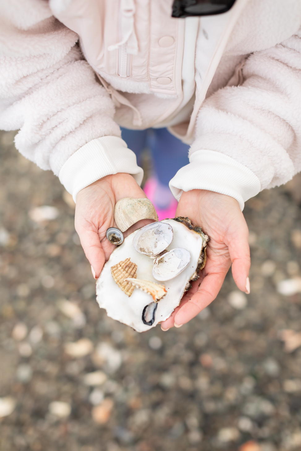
- the depth at the white ribbed cuff at x=215, y=177? Roughly is fine. Spell it out.
- Thirty-seven centimetres
- From this vantage point, how far off is the small white clam shell at x=133, y=212? Roughly is fine. Spell it out.
- Forty centimetres
- How much distance separates the camera from the drawstring cord at x=121, y=101? Roughly is fine. Spell it out.
- Forty-two centimetres
- What's the straight distance from the small white clam shell at x=133, y=212 over to the drawstring cord at x=121, y=101? Roughly is fine. Spell it out.
- Twelve centimetres
- Give me the range from the camera to the spot at x=201, y=48. Roughly is fine. Spell it out.
- Thirty-four centimetres
- Quick one: depth of the spot at x=111, y=29? Roughly is fine. Spell it out.
- Thirty-four centimetres
